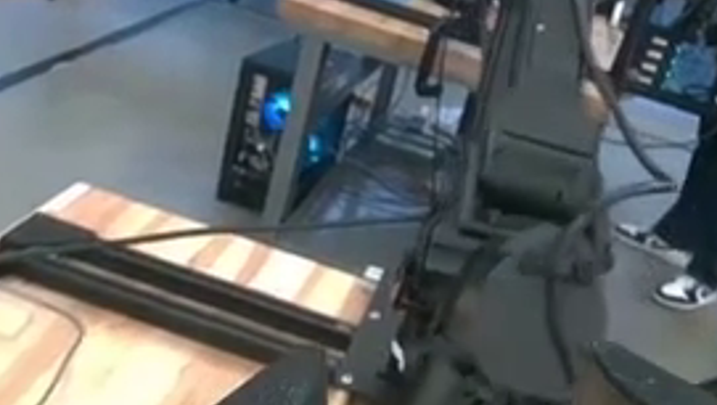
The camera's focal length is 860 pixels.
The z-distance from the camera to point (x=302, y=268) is 0.87 m.
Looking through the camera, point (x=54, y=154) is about 2.93 m away.
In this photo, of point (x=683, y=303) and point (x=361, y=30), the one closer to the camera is point (x=361, y=30).
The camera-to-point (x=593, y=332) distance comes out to 0.38 m.
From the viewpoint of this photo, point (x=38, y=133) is 3.04 m away.
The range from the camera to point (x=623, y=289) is 2.88 m.
